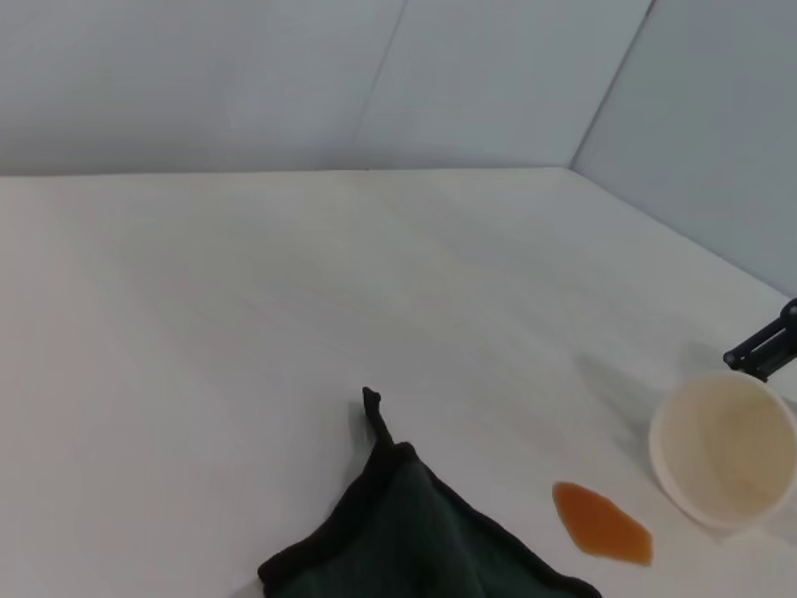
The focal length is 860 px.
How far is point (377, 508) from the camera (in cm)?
30.9
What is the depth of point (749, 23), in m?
0.840
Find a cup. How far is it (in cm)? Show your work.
Location: (734, 455)
Endpoints: (680, 506), (779, 397)
Apparent size = sqrt((779 - 680)^2 + (506 - 397)^2) = 147 px
True size: about 7.1 cm
Depth = focal length * true size / apparent size = 860 * 7.1 / 147 = 41.5 cm
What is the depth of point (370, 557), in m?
0.294
